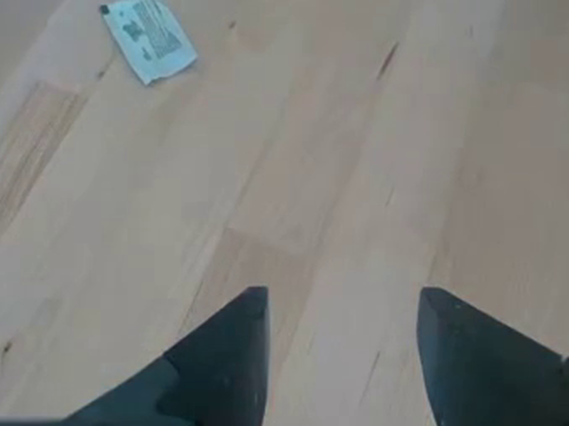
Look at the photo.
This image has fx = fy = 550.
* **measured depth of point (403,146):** 27.4 centimeters
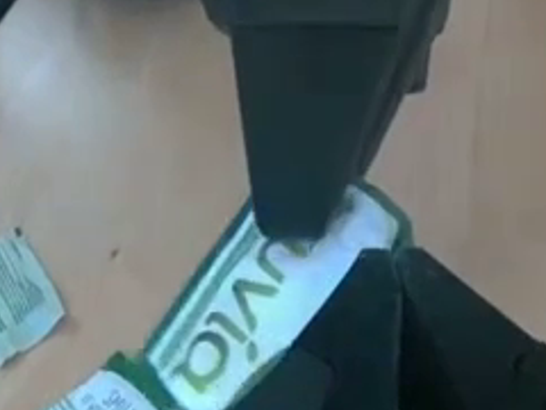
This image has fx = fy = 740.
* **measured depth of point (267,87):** 12.4 centimeters
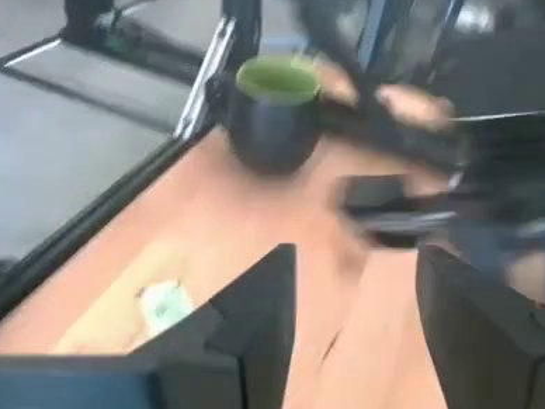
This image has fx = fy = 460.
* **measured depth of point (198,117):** 54.9 centimeters
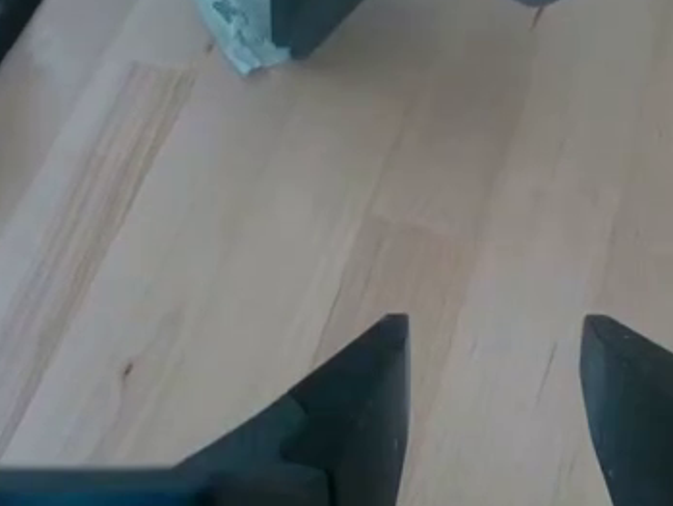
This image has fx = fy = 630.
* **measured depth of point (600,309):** 22.0 centimeters
